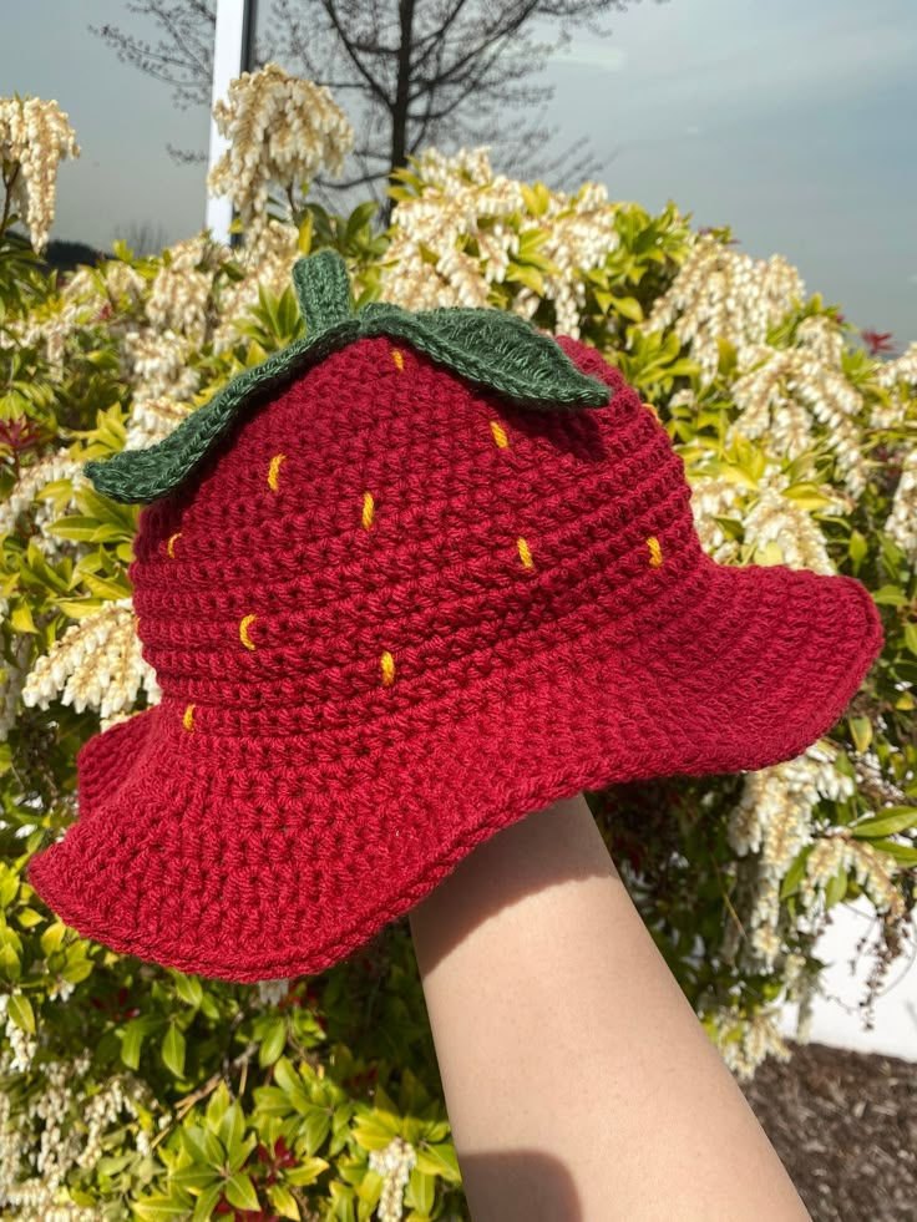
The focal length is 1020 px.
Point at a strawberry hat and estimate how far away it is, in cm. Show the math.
Position in the image: (414, 638)
Edge pixels: (28, 875), (688, 488)
Span in the image = √((688 − 28)² + (875 − 488)²) = 765 px
True span ≈ 27.8 cm
Depth = focal length × true span ÷ span in the image = 1020 × 27.8 ÷ 765 = 37.1 cm
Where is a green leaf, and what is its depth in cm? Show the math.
Position in the image: (208, 424)
Edge pixels: (109, 496), (355, 319)
Span in the image = √((355 − 109)² + (496 − 319)²) = 303 px
True span ≈ 11.4 cm
Depth = focal length × true span ÷ span in the image = 1020 × 11.4 ÷ 303 = 38.4 cm
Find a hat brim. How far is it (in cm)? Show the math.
Position in the image: (439, 779)
Edge pixels: (59, 909), (881, 629)
Span in the image = √((881 − 59)² + (909 − 629)²) = 868 px
True span ≈ 31.9 cm
Depth = focal length × true span ÷ span in the image = 1020 × 31.9 ÷ 868 = 37.5 cm
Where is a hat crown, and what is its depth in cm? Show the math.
Position in the image: (399, 546)
Edge pixels: (140, 615), (683, 471)
Span in the image = √((683 − 140)² + (615 − 471)²) = 562 px
True span ≈ 20.2 cm
Depth = focal length × true span ÷ span in the image = 1020 × 20.2 ÷ 562 = 36.7 cm
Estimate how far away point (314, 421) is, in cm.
37.0
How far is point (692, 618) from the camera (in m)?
0.411
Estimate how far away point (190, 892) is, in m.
0.375
